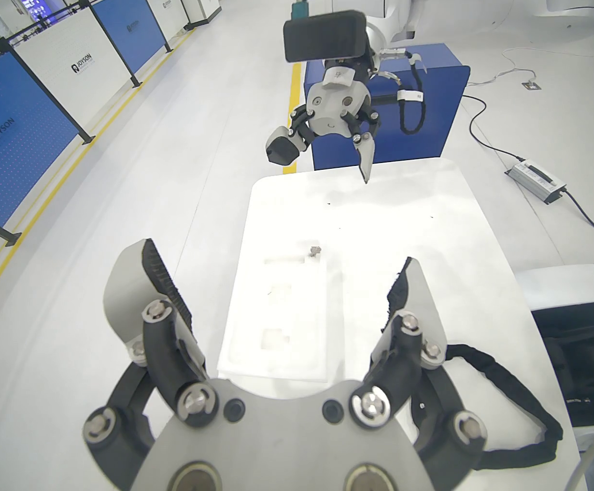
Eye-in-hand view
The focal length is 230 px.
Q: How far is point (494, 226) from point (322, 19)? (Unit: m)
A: The distance of point (494, 226) from point (322, 19) is about 1.436 m.
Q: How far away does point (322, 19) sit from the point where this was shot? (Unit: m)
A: Point (322, 19) is at a depth of 0.178 m.
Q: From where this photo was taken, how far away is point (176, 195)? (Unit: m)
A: From the viewpoint of this photo, point (176, 195) is 1.710 m away.
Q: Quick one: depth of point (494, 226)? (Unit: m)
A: The camera is separated from point (494, 226) by 1.198 m.
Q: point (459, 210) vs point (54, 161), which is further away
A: From the camera's viewpoint, the farther of point (459, 210) and point (54, 161) is point (54, 161).
